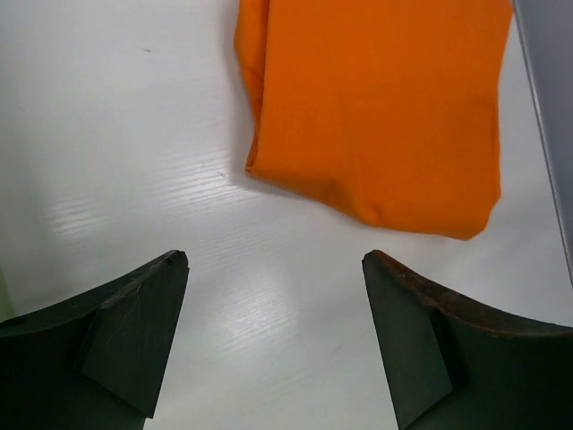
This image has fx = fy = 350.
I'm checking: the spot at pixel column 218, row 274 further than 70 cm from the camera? nope
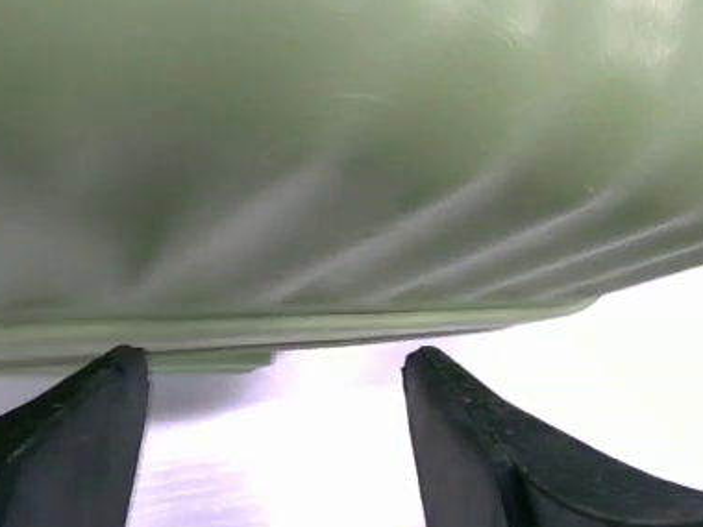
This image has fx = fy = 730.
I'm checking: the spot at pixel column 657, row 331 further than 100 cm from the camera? nope
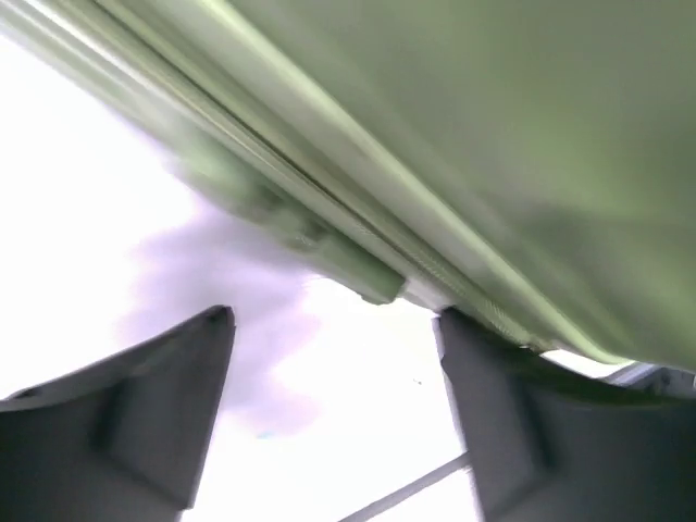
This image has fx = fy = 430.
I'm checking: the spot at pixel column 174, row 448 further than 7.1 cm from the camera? yep
